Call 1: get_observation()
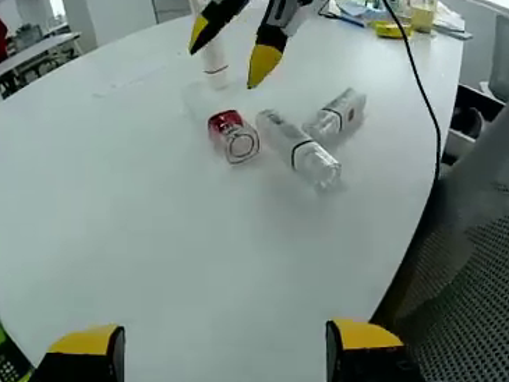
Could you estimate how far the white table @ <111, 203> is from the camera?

Close to 277 millimetres.

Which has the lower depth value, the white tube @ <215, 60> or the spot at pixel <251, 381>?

The spot at pixel <251, 381> is closer to the camera.

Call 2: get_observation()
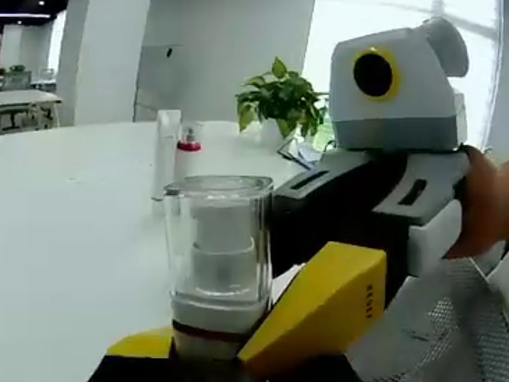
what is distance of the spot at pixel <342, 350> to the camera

Close to 77 millimetres.

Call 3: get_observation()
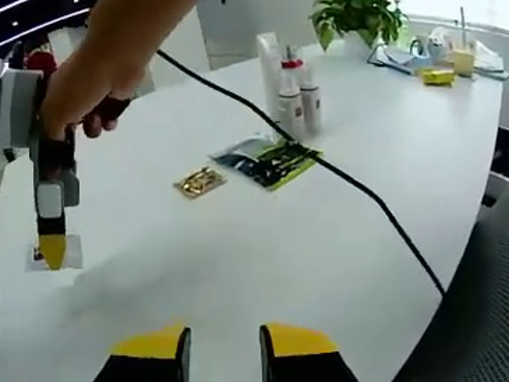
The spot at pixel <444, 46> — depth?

Somewhere near 818 millimetres.

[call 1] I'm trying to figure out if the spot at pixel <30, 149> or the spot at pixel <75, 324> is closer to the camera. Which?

The spot at pixel <75, 324> is closer.

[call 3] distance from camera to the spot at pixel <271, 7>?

Somewhere near 2677 millimetres.

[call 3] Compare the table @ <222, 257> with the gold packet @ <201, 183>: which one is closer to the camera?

The table is nearer the lens.

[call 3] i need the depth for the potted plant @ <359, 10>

Close to 881 millimetres.

